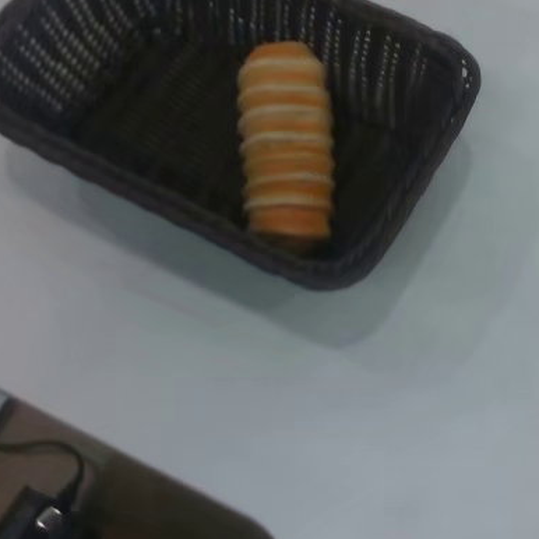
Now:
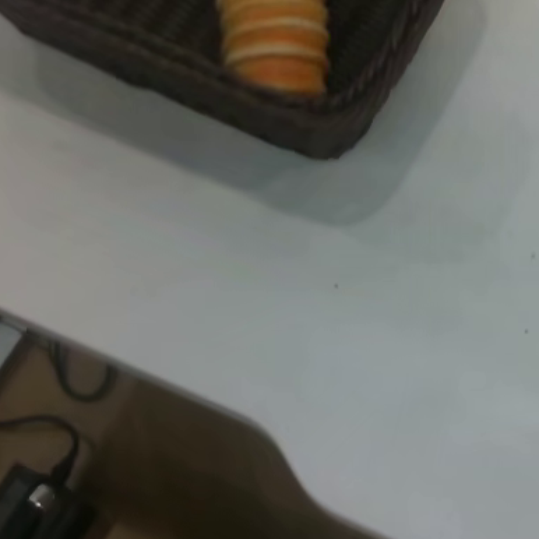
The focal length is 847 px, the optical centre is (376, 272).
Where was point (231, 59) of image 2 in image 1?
[250, 205]
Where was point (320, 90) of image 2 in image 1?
[326, 234]
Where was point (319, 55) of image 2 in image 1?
[326, 203]
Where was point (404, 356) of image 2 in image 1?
[389, 470]
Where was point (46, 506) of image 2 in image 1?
[52, 527]
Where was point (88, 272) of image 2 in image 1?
[122, 385]
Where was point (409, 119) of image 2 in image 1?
[402, 252]
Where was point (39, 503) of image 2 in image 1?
[45, 525]
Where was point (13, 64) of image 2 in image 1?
[59, 189]
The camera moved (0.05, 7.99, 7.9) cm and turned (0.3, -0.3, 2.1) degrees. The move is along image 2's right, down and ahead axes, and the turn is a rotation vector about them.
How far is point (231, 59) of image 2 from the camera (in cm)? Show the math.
Same point in image 1: (250, 205)
Lens distortion: small
Corrected for the turn = (250, 205) rotated by (-0.3, 0.3, -2.1) degrees = (252, 214)
Parallax in y = 214 − 59 = 155 px
Pixels from centre = 214 − 272 = -58 px
Depth = (focal length × move down − pixels from centre × move ahead) / parallax = (847 × 7.99 − (-58) × 7.9) / 155 = (6767.53 − (-458.2)) / 155 = 7225.73 / 155 = 46.6 cm
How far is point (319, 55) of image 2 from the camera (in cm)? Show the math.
Same point in image 1: (326, 203)
Lens distortion: small
Corrected for the turn = (326, 203) rotated by (-0.3, 0.3, -2.1) degrees = (328, 209)
Parallax in y = 209 − 55 = 154 px
Pixels from centre = 209 − 272 = -63 px
Depth = (focal length × move down − pixels from centre × move ahead) / parallax = (847 × 7.99 − (-63) × 7.9) / 154 = (6767.53 − (-497.7)) / 154 = 7265.23 / 154 = 47.2 cm
